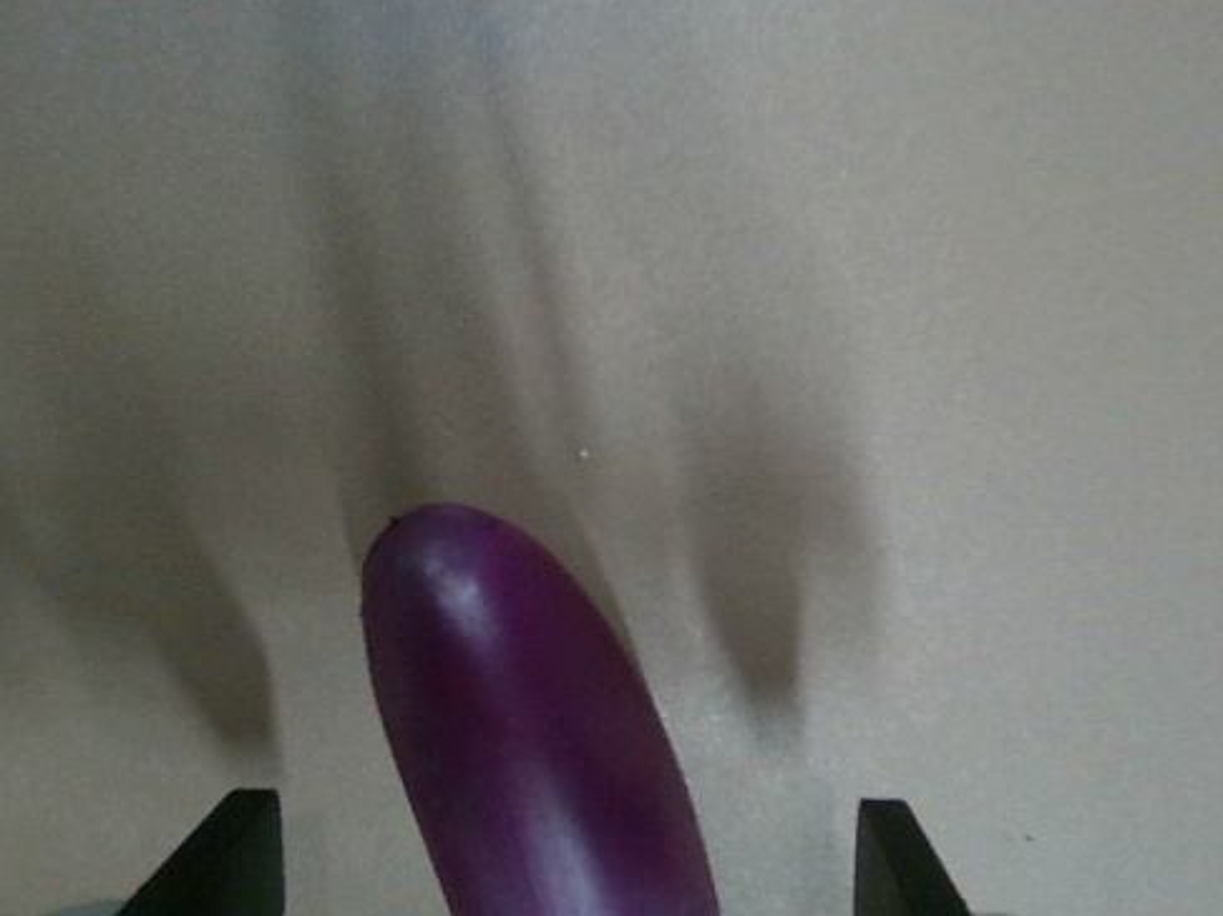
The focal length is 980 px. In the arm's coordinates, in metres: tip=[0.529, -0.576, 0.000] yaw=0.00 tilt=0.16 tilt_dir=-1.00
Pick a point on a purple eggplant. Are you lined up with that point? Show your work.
Purple eggplant: pixel (542, 778)
Where the gripper would land: (570, 855)
Gap right in the image ≈ -0.004 m
Gap up in the image ≈ 0.029 m
Image right, in the arm's axes = (cos(yaw), sin(yaw)) = (cos(0.00), sin(0.00)) = (1.000, 0.000)
Image up, in the arm's axes = (-sin(yaw), cos(yaw)) = (0.000, 1.000)
Move = gap right × image right + gap up × image up = -0.004 × (1.000, 0.000) + 0.029 × (0.000, 1.000) = (-0.004, 0.029) m
Target = tip + move = (0.529, -0.576) + (-0.004, 0.029) = (0.525, -0.547) m
Length of the move = √((-0.004)² + 0.029²) = 0.029 m
Lined up (within 0.02 m)? 0.029 ≥ 0.02, so no
